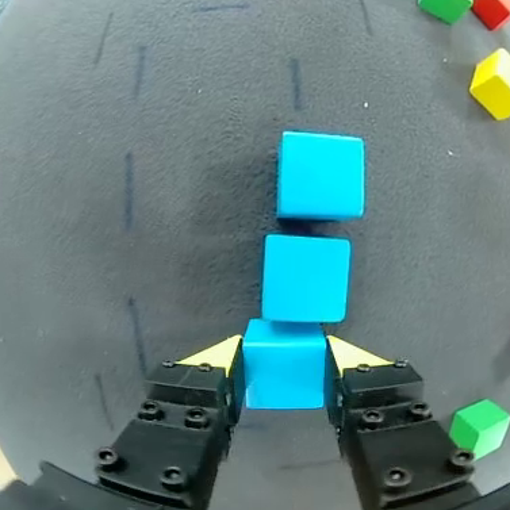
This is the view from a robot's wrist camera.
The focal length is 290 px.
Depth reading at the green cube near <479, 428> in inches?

Around 4.3 inches.

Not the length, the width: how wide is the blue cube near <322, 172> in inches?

Around 1.2 inches.

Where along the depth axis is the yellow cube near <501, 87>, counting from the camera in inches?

Around 4.5 inches.

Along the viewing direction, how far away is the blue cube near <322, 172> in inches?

Around 3.9 inches.

